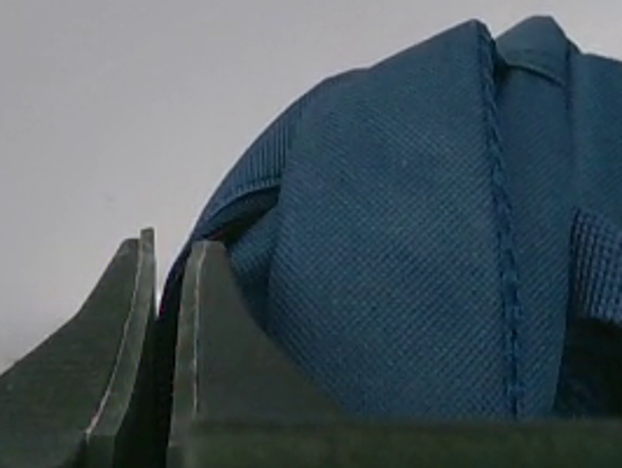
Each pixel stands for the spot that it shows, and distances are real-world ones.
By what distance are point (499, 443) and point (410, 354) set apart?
0.342 ft

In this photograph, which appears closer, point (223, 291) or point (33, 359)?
point (33, 359)

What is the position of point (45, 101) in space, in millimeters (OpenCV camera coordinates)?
(-178, -88, 596)

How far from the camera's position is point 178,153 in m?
0.661

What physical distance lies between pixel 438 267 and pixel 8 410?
80 mm

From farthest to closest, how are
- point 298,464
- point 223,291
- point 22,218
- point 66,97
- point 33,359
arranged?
point 22,218
point 66,97
point 223,291
point 33,359
point 298,464

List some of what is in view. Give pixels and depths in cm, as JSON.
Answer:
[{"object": "bag", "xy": [492, 249], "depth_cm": 14.6}]

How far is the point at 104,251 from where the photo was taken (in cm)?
73.8

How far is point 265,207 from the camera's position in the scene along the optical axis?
15.8cm

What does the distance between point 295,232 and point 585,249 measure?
0.045 meters

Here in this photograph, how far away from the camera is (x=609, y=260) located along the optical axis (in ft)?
0.483

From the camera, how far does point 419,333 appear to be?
0.140 meters

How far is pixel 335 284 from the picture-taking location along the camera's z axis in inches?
5.77

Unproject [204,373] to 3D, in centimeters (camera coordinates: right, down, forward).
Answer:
(-1.1, 1.3, 9.1)

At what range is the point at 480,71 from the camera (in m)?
0.165

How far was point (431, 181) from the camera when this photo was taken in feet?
0.505

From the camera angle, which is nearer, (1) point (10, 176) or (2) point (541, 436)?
(2) point (541, 436)

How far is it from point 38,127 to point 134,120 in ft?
0.217
